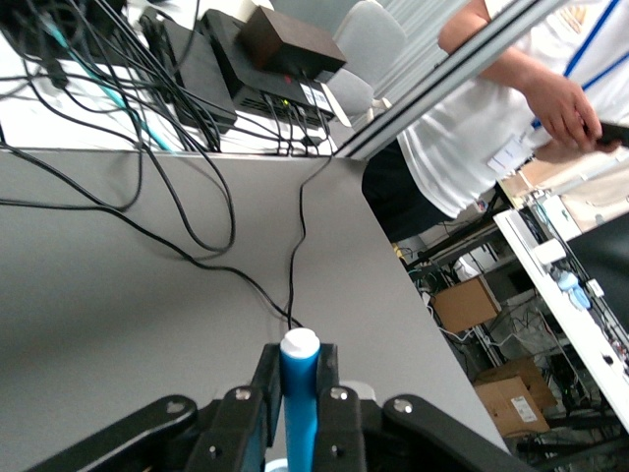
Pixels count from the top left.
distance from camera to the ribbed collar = Can't see any ribbed collar
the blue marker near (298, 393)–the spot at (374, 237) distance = 62.0 centimetres
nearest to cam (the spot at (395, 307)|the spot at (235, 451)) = The spot at (235, 451)
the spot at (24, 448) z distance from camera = 25.7 centimetres
